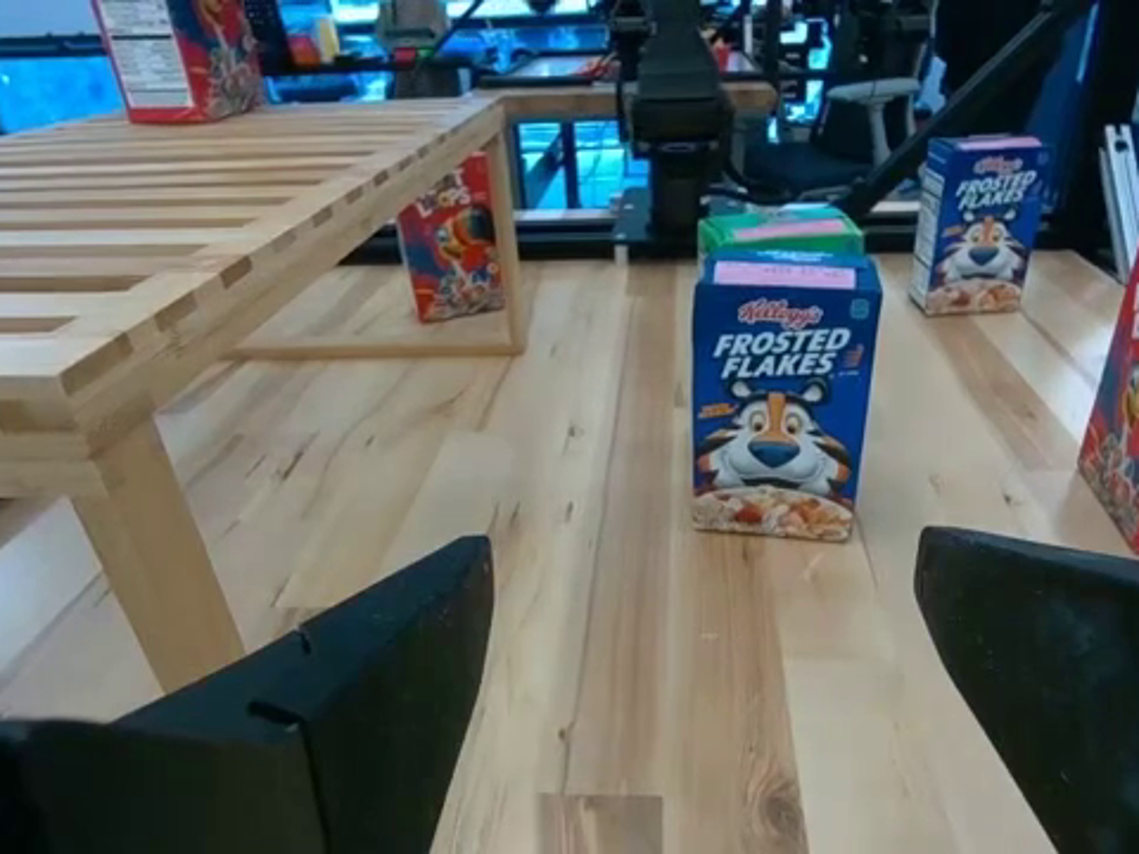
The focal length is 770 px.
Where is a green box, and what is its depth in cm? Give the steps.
Pixel: (810, 228)
Opposite edges: (698, 233), (859, 230)
Size in the image = √((859 - 698)² + (233 - 230)²) = 161 px
Actual size ≈ 8.0 cm
Distance from the camera = focal length · actual size / size in the image = 770 · 8.0 / 161 = 38.3 cm
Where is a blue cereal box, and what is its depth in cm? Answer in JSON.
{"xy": [784, 304], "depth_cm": 31.4}
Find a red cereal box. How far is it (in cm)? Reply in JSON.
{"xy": [447, 236], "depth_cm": 59.9}
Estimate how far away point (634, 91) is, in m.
0.667
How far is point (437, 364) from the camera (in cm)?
56.0
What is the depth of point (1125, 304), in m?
0.358
